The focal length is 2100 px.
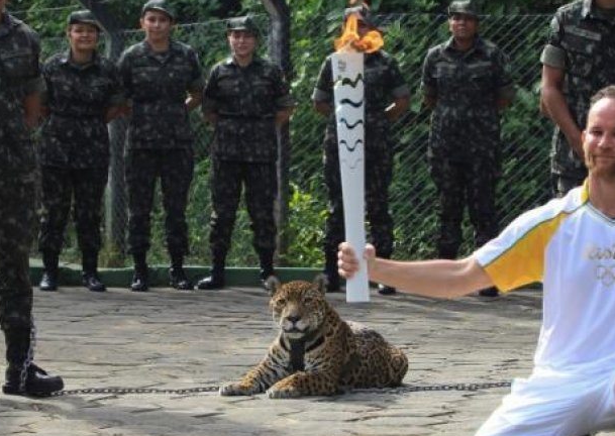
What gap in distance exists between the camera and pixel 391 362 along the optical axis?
10.1m

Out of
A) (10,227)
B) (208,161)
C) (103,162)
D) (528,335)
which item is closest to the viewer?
(10,227)

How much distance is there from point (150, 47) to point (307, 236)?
2.50 meters

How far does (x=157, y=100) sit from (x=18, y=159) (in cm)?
576

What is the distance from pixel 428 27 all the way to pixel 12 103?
7.65 metres

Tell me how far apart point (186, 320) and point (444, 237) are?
8.37 feet

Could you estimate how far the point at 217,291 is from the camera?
618 inches

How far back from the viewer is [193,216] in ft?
58.4

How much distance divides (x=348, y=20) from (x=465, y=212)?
10.0 m

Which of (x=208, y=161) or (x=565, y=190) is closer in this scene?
(x=565, y=190)

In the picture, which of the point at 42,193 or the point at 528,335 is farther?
the point at 42,193

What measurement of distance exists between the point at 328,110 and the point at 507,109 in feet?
6.11

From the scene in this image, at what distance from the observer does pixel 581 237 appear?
7.00 meters

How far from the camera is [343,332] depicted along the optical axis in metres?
10.1

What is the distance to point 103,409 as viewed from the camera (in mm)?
9162

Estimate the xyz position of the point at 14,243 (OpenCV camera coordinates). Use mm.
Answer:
(-1330, 117, 9562)

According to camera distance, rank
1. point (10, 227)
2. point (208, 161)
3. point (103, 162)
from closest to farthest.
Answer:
point (10, 227), point (103, 162), point (208, 161)

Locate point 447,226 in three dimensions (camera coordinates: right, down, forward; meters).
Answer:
(1.02, 0.06, 15.33)

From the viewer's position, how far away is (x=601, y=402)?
6.87 meters

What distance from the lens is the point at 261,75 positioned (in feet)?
50.1

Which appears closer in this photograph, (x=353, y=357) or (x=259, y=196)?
(x=353, y=357)

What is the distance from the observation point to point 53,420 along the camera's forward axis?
8803 millimetres

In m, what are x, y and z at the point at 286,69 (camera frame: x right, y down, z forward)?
(-0.17, -1.18, 16.62)
